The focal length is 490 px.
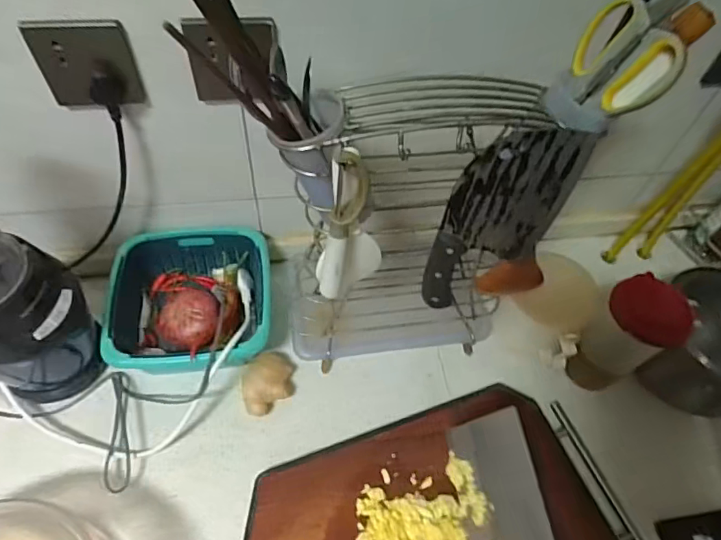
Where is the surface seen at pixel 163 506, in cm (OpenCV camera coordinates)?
(-22.3, 26.8, 55.3)

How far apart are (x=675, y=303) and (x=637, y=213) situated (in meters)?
0.226

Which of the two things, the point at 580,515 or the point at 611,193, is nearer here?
the point at 580,515

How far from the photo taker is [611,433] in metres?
0.613

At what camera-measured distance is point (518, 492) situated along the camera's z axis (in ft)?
1.557

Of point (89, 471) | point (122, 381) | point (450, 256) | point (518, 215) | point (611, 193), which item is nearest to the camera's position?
point (518, 215)

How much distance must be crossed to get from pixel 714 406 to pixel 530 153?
1.418 ft

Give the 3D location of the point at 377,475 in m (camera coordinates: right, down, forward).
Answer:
(0.020, 0.239, 0.569)

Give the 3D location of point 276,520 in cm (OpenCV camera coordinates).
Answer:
(-9.2, 27.4, 53.6)

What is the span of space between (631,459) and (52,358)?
2.377 ft

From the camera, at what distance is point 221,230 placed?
2.268 ft

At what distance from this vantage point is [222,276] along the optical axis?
70.0cm

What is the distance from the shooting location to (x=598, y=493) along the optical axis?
581 mm

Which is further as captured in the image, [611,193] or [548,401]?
[611,193]

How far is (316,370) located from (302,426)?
76 mm

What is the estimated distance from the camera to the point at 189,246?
700 mm

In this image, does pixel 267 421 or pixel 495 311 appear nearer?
pixel 267 421

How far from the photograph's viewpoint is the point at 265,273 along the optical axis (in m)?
0.649

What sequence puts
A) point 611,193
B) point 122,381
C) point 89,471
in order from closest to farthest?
1. point 89,471
2. point 122,381
3. point 611,193

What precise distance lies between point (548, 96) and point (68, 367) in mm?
619

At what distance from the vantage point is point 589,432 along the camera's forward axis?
2.055 ft

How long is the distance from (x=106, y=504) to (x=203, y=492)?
10.9 centimetres

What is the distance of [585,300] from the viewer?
622mm
